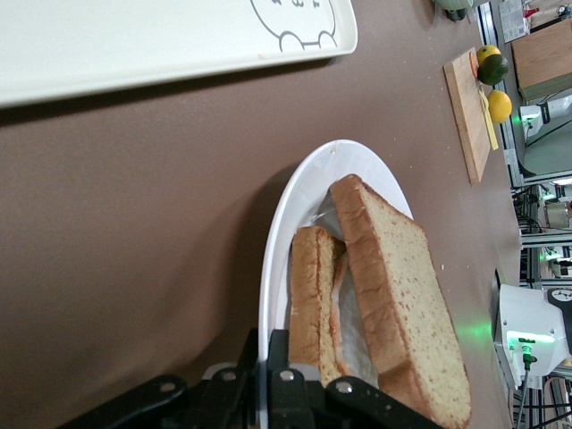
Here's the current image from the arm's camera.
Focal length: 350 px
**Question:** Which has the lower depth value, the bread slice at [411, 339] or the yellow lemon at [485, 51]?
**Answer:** bread slice

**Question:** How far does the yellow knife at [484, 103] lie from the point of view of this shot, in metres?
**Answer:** 0.871

